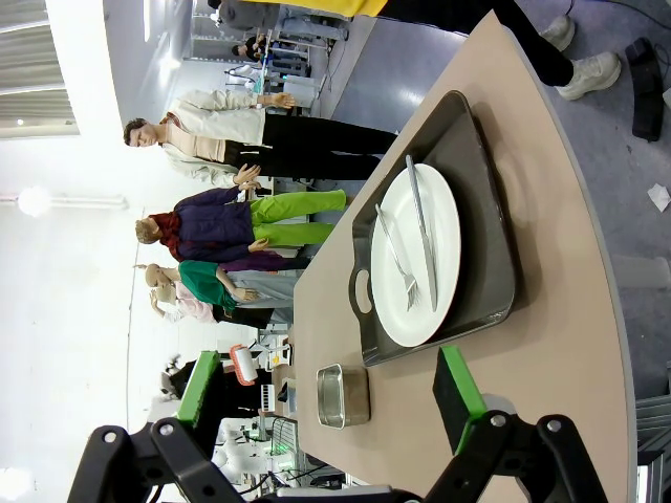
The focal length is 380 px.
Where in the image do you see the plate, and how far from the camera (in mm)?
[419,258], 523 mm

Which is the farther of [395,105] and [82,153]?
[82,153]

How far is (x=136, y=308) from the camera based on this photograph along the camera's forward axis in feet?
13.959

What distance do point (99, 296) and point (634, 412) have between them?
5078 millimetres

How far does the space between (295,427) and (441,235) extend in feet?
6.844

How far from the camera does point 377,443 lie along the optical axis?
627mm

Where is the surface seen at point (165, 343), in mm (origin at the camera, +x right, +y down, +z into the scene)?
(-2092, 1037, 4259)

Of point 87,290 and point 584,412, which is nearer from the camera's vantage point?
point 584,412

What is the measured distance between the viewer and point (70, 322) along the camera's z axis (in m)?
3.894

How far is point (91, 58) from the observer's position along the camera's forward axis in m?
2.947

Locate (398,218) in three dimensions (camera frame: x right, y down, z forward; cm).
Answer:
(9.7, -6.2, 58.5)

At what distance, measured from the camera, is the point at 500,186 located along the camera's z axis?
38.8 cm

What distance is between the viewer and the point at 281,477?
2039 millimetres

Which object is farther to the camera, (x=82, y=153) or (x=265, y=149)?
(x=82, y=153)

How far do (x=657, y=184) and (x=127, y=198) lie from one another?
5.358 meters

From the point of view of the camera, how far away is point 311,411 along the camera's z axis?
3.482 feet

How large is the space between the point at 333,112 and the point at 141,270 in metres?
3.037

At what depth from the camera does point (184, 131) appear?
2.125 meters
